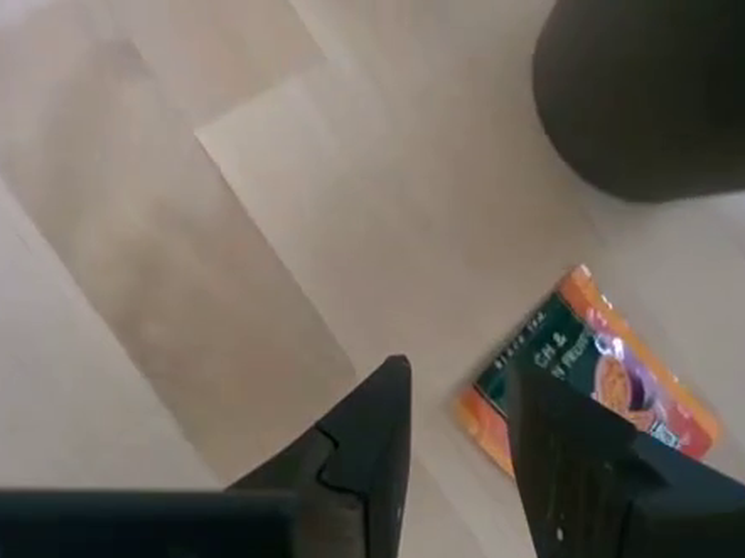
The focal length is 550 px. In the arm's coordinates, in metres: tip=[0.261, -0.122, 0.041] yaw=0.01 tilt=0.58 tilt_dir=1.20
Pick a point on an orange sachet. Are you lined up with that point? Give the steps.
Orange sachet: at (595, 371)
Where the gripper would land: (400, 393)
Error right in the picture ≈ 0.065 m
Error up in the picture ≈ 0.007 m
Picture right, in the arm's axes = (cos(yaw), sin(yaw)) = (cos(0.01), sin(0.01)) = (1.000, 0.010)
Picture up, in the arm's axes = (-sin(yaw), cos(yaw)) = (-0.010, 1.000)
Move = error right × picture right + error up × picture up = 0.065 × (1.000, 0.010) + 0.007 × (-0.010, 1.000) = (0.065, 0.008) m
New position = tip + move = (0.261, -0.122) + (0.065, 0.008) = (0.326, -0.114) m
Distance to move = √(0.065² + 0.008²) = 0.065 m
Lined up (within 0.02 m)? 0.065 ≥ 0.02, so no
